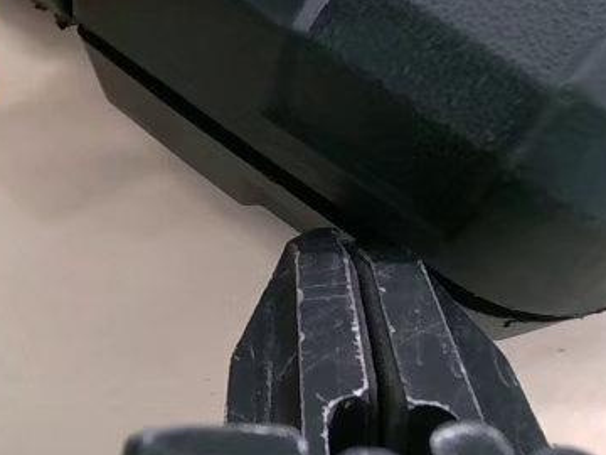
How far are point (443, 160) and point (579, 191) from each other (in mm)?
15

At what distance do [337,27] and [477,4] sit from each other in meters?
0.017

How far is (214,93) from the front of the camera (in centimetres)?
9.5

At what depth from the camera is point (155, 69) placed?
0.101 metres

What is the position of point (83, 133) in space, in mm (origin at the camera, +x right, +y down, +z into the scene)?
(-48, -20, 145)

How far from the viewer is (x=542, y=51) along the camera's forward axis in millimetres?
77

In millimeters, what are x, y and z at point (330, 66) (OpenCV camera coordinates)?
(3, -19, 79)

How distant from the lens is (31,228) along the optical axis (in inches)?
5.40

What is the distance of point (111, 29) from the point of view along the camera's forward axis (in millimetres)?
101

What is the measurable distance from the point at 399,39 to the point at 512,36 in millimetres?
13

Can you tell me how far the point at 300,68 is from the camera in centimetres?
8.2

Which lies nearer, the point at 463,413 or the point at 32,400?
the point at 463,413

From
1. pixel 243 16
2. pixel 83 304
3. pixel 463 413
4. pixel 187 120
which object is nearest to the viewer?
pixel 463 413

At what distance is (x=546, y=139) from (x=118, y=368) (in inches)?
3.58

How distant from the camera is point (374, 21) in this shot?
0.078 meters

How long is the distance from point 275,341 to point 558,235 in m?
0.035

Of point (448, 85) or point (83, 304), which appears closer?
point (448, 85)

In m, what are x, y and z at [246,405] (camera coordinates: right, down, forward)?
(-0.005, 0.017, 0.064)

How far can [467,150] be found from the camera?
0.075 m

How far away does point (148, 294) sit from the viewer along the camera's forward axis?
133 mm

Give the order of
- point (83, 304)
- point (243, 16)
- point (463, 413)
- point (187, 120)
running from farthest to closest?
point (83, 304) → point (187, 120) → point (243, 16) → point (463, 413)
